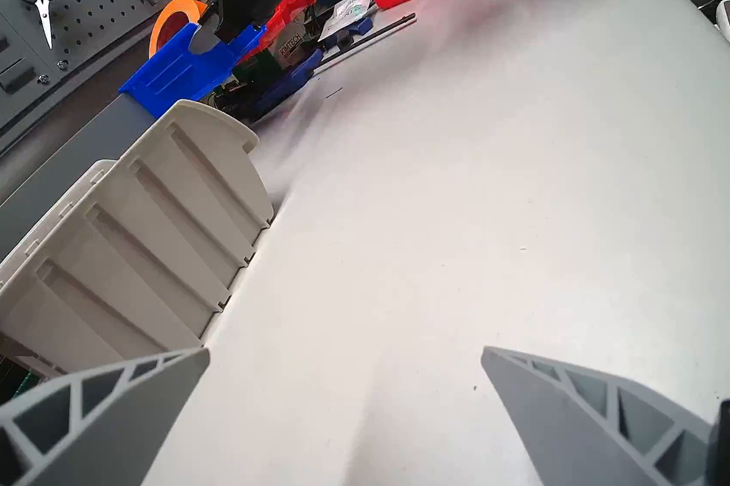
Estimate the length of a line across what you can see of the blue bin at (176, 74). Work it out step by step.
Physical size ≈ 7.7 cm
Opposite edges: (171, 37), (216, 86)
Size in the image = √((216 − 171)² + (86 − 37)²) = 67 px
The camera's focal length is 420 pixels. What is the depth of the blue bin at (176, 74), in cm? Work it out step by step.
Distance = focal length × physical size ÷ size in the image = 420 × 7.7 ÷ 67 = 48.3 cm
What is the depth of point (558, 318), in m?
0.160
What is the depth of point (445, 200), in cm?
25.1
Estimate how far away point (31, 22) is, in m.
0.479
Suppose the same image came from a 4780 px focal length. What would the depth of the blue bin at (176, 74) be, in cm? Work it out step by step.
Distance = focal length × physical size ÷ size in the image = 4780 × 7.7 ÷ 67 = 549.3 cm
